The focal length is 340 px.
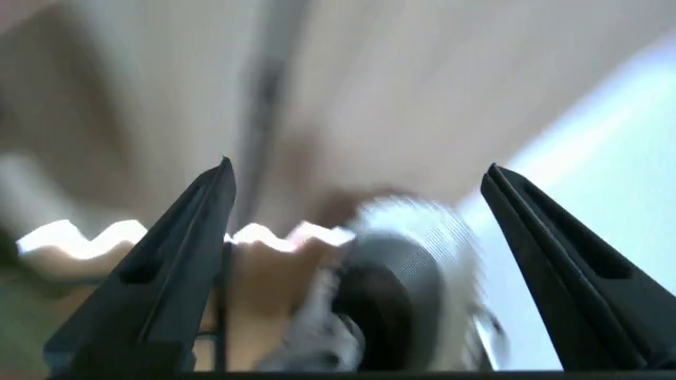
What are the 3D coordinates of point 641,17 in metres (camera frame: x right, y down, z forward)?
(0.492, -0.283, 0.552)

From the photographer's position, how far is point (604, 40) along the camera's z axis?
23.16 inches

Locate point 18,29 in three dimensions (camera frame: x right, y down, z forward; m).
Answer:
(-0.405, -0.210, 0.438)

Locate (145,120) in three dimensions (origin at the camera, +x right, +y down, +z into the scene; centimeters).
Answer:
(-33.5, -12.7, 60.6)

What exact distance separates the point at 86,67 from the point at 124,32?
0.09 metres

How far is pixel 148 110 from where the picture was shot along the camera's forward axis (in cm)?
58.9

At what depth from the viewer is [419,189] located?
91.8 cm

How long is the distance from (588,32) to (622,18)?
0.149 ft

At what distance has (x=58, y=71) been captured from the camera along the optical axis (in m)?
0.49

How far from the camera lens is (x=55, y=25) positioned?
0.44 meters

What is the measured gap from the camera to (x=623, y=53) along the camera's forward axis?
0.61 m

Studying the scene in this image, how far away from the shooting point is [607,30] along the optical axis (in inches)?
22.48

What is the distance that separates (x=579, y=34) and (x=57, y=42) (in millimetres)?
800

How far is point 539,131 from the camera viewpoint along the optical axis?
77.6 cm

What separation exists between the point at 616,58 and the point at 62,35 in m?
0.88

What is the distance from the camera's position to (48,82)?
50.4 centimetres
